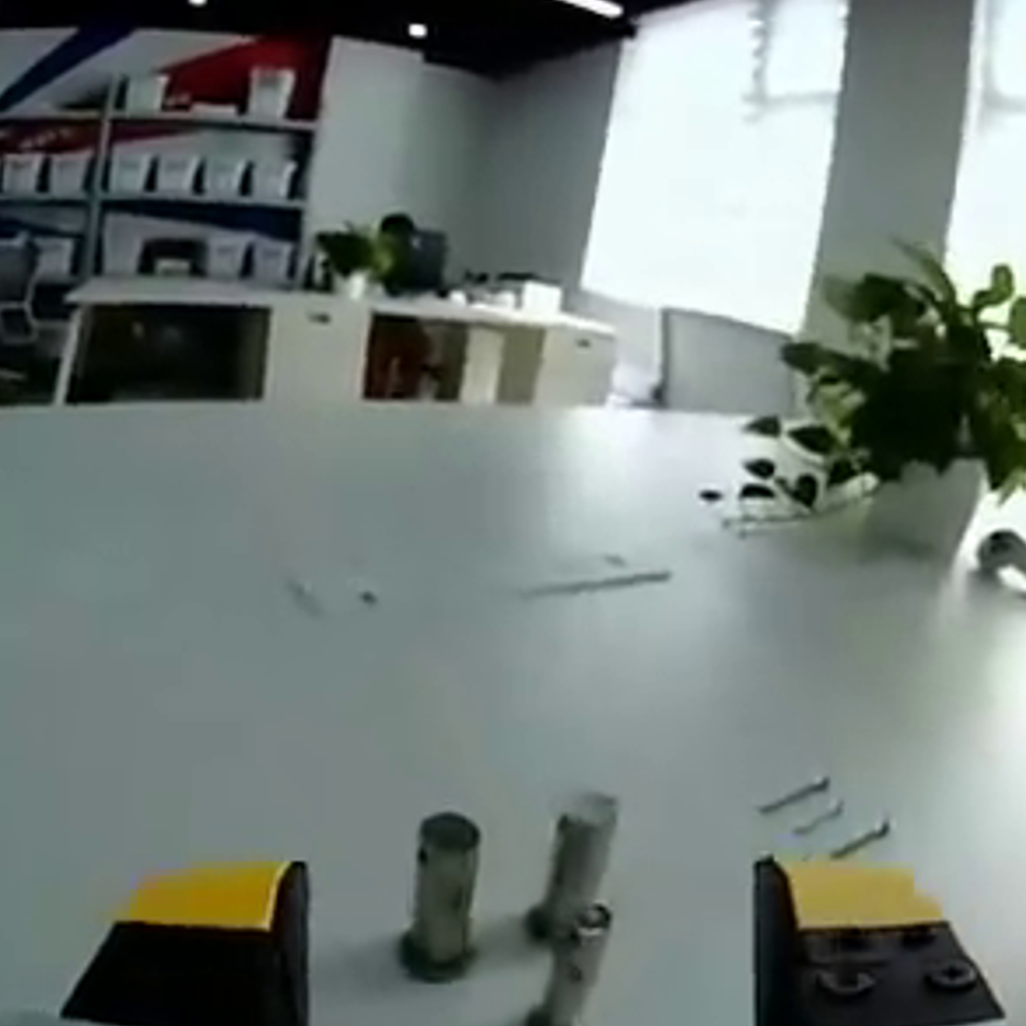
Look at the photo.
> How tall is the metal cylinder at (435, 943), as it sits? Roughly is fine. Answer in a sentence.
The metal cylinder at (435, 943) rises 0.06 metres from the work surface.
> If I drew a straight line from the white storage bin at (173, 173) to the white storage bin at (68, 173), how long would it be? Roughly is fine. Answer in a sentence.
The distance separating the white storage bin at (173, 173) and the white storage bin at (68, 173) is roughly 0.79 metres.
